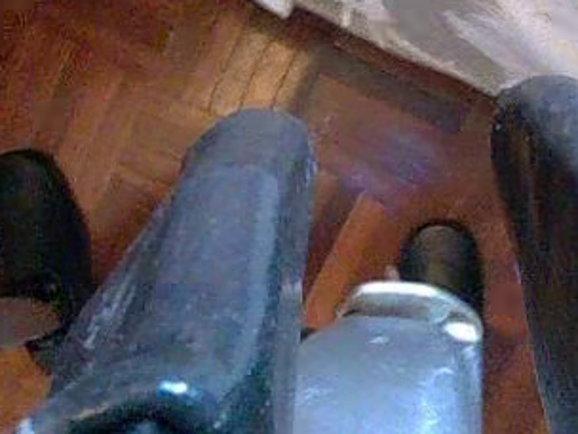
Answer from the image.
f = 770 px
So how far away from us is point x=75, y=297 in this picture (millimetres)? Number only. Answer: 682
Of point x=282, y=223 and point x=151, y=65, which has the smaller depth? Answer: point x=282, y=223
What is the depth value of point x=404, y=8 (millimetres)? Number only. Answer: 342
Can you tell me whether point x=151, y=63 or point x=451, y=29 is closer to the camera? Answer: point x=451, y=29
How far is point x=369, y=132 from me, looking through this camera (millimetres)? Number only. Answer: 645
